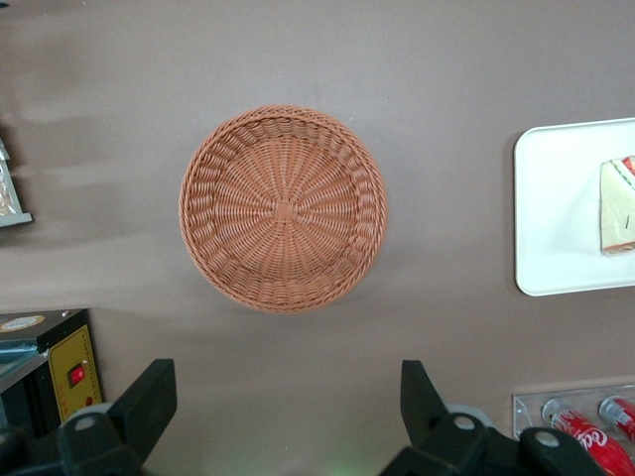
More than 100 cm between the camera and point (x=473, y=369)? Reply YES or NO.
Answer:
NO
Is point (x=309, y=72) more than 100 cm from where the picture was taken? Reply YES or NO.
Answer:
NO
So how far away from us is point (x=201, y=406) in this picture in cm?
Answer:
65.2
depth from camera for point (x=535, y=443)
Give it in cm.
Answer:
9.3
